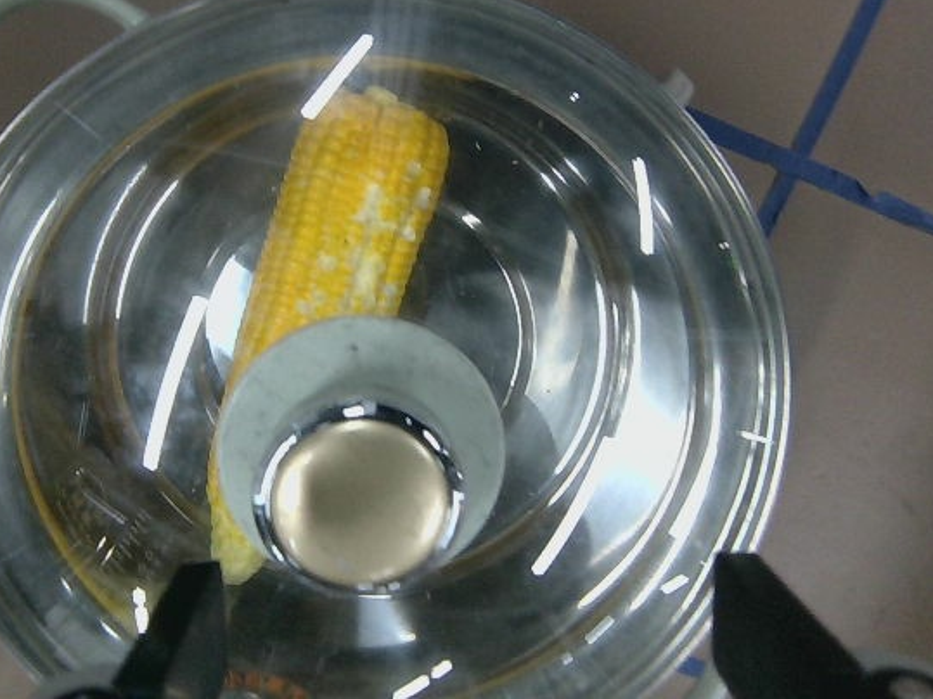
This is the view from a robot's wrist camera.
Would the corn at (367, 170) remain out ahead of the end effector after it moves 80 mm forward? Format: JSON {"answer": true}
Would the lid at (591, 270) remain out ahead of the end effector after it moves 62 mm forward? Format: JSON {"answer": true}
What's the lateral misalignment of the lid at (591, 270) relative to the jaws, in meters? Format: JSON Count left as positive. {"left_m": -0.056}
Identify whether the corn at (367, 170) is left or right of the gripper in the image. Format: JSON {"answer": "left"}
